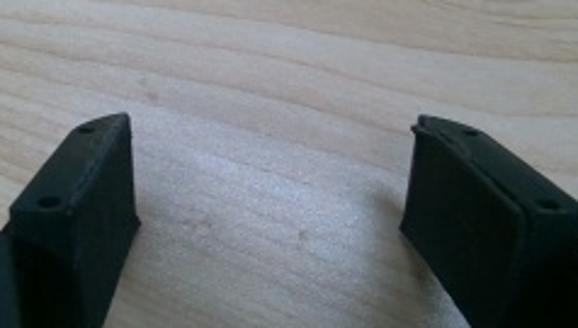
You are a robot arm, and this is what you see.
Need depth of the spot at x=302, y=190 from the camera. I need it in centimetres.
Close to 11.3 cm.
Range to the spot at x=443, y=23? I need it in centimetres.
Its depth is about 13.8 cm.
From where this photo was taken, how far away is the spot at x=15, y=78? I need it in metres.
About 0.118 m.
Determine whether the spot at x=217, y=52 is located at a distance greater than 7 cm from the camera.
Yes
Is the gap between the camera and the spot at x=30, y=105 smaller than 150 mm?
Yes
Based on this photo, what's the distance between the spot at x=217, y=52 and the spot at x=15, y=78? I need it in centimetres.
Best guess: 4.8 cm.
